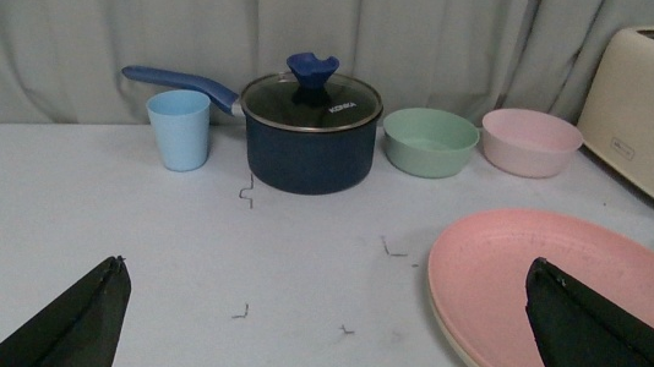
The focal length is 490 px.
fingertip-to-pink plate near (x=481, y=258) distance (inches) ... 16
